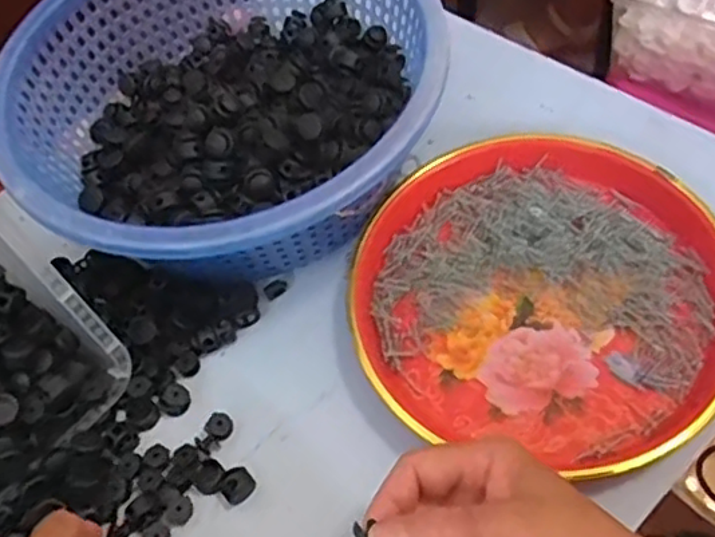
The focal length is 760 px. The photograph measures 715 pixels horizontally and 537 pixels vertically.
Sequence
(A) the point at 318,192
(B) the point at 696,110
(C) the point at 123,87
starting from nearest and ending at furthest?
(A) the point at 318,192 < (C) the point at 123,87 < (B) the point at 696,110

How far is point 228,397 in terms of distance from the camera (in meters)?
0.459

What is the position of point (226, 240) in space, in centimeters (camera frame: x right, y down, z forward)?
(-6.7, -1.5, 39.6)

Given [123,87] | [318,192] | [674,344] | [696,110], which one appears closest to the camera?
[318,192]

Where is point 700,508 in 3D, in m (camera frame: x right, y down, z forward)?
(0.279, 0.195, 0.619)

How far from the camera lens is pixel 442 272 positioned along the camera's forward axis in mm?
467

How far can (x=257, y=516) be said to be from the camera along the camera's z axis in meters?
0.418

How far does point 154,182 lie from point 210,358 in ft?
0.367

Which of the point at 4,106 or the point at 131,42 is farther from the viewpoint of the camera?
the point at 131,42

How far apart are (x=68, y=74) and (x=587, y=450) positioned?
1.363ft

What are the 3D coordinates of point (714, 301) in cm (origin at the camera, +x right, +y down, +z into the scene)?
(20.5, 1.9, 42.8)

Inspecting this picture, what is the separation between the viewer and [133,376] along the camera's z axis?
452 mm

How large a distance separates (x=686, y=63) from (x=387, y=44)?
54.3 cm

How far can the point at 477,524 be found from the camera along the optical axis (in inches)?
11.91

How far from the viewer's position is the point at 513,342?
44.5cm

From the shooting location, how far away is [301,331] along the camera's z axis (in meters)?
0.475

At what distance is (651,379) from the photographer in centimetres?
41.9

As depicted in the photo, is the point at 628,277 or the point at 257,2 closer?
the point at 628,277

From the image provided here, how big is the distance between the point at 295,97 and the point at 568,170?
0.186 metres

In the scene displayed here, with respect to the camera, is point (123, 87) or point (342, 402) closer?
point (342, 402)

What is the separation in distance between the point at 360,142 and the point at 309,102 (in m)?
0.052

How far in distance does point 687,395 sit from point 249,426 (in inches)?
9.64

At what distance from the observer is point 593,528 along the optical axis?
30.9cm
